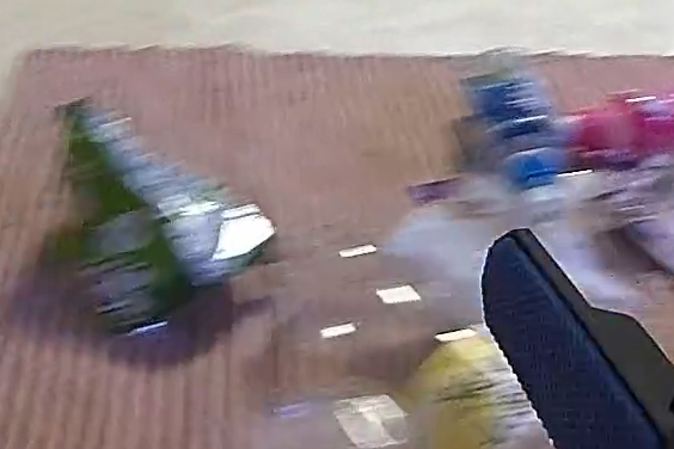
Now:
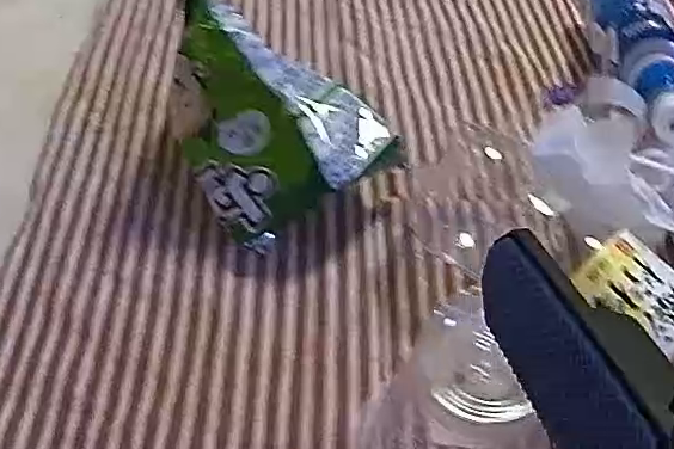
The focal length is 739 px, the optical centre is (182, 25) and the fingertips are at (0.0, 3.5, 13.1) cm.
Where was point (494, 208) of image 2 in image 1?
[364, 301]
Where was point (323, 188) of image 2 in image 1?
[195, 284]
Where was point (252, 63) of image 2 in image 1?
[131, 168]
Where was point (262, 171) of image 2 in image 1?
[139, 268]
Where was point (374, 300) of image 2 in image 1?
[245, 387]
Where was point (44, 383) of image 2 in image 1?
out of view
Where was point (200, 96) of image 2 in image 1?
[81, 197]
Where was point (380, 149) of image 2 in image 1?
[253, 247]
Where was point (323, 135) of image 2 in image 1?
[197, 234]
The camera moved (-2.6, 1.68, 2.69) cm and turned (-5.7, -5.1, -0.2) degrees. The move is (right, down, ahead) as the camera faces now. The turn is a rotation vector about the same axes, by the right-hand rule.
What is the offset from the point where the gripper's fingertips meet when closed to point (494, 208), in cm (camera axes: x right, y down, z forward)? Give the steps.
Match in image 1: (364, 301)
Lens distortion: too large to triangulate
Depth by eye ≈ 31.0 cm
Right of the camera ≈ 14.3 cm
Down from the camera ≈ 8.4 cm
From the fingertips = (right, down, depth) − fingertips = (14.3, 8.4, 31.0) − (0.0, 3.5, 13.1) = (14.3, 4.9, 17.9) cm
Between the fingers? no
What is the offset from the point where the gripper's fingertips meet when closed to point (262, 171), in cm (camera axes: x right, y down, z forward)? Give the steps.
Match in image 1: (139, 268)
Lens distortion: small
With the camera's turn undone = (139, 268) rotated by (5.7, 5.1, 0.2) degrees = (204, 189)
Parallax in x = 204 − 262 = -58 px
Pixels from centre = 204 − 182 = 22 px
Depth = (focal length × move right − pixels from centre × move ahead) / parallax = (739 × (-2.6) − 22 × 2.69) / (-58) = (-1921.4 − 59.18) / (-58) = -1980.58 / (-58) = 34.1 cm
Right of the camera ≈ 3.8 cm
Down from the camera ≈ 6.9 cm
From the fingertips = (right, down, depth) − fingertips = (3.8, 6.9, 34.1) − (0.0, 3.5, 13.1) = (3.8, 3.4, 21.0) cm
Between the fingers? no
